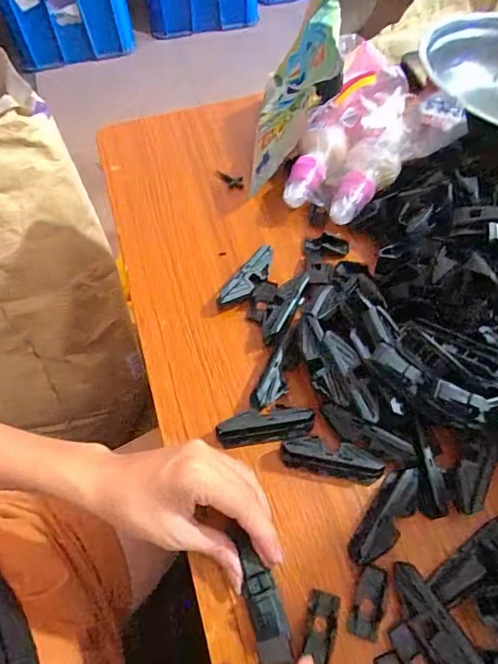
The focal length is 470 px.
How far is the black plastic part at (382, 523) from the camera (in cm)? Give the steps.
Opposite edges: (415, 468), (357, 566)
True span ≈ 7.6 cm
Span in the image = √((415 - 357)² + (566 - 468)²) = 114 px
Distance from the camera = focal length · true span / span in the image = 470 · 7.6 / 114 = 31.3 cm
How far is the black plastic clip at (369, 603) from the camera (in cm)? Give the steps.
Opposite edges: (376, 566), (360, 638)
True span ≈ 4.6 cm
Span in the image = √((376 - 360)² + (638 - 566)²) = 74 px
Distance from the camera = focal length · true span / span in the image = 470 · 4.6 / 74 = 29.2 cm
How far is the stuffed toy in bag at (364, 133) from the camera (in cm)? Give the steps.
Opposite edges: (394, 63), (291, 208)
True span ≈ 16.3 cm
Span in the image = √((394 - 291)² + (208 - 63)²) = 178 px
Distance from the camera = focal length · true span / span in the image = 470 · 16.3 / 178 = 43.0 cm
